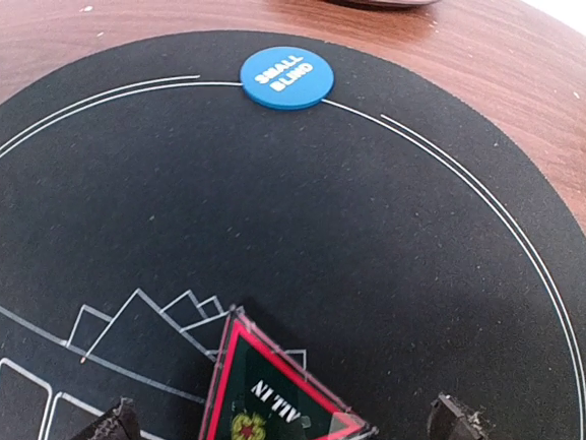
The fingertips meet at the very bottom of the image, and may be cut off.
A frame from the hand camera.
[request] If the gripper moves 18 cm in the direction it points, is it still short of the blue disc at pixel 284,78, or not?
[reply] Nope.
